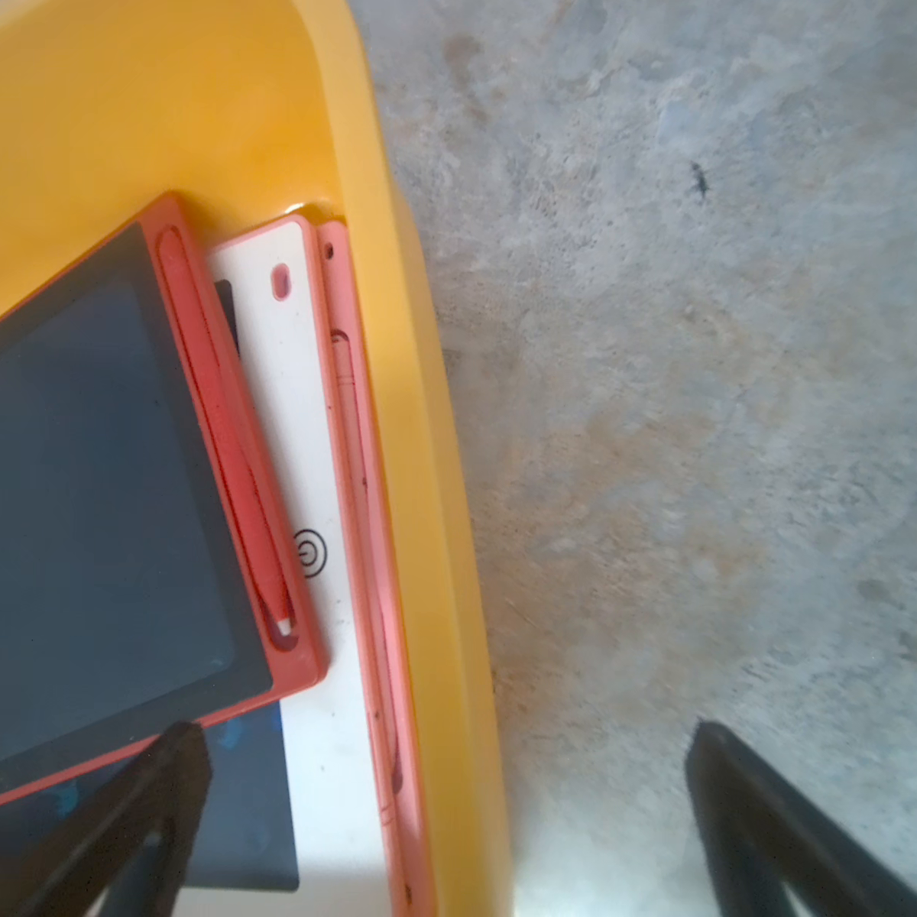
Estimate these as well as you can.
gap fingertips the red-framed tablet at (44, 578) (centimeters): 14
